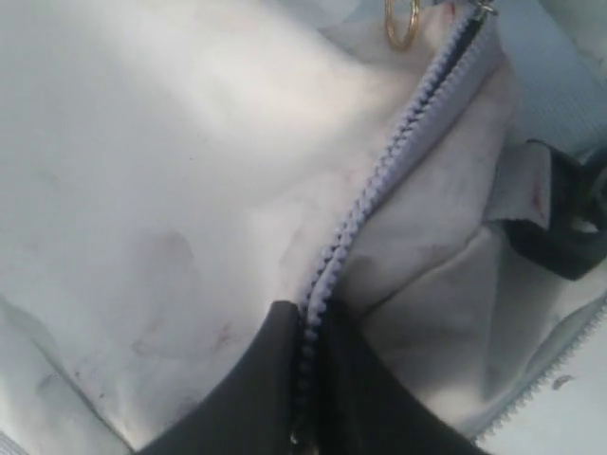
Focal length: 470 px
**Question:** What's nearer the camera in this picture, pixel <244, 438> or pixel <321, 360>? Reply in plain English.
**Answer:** The closer one is pixel <244, 438>.

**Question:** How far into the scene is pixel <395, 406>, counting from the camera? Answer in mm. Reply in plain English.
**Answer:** The depth is 73 mm.

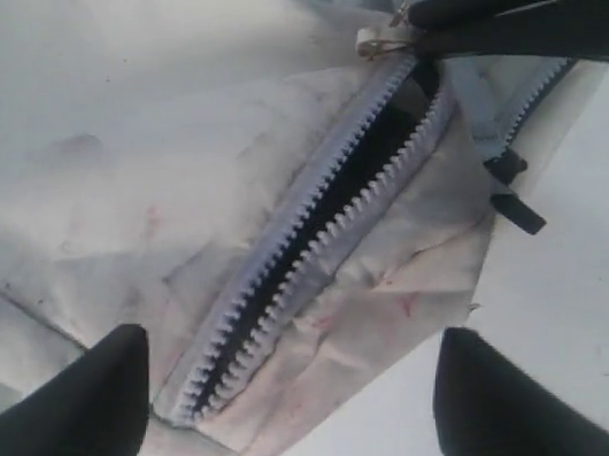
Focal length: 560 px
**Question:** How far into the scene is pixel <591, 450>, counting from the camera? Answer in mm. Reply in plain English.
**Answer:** The depth is 77 mm.

